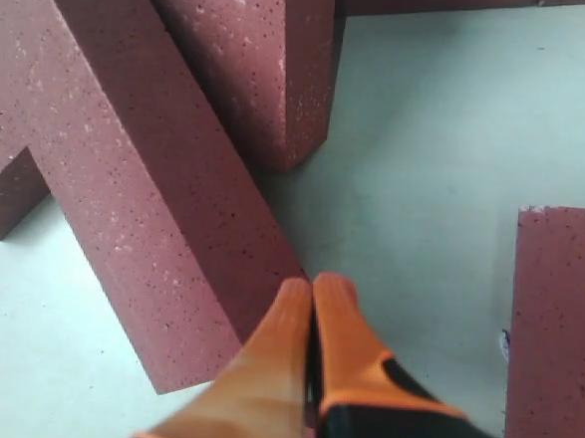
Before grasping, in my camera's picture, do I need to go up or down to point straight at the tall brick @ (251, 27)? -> up
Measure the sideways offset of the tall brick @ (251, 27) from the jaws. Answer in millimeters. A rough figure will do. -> left: 28 mm
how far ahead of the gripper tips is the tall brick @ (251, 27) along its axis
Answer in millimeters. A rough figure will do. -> approx. 140 mm
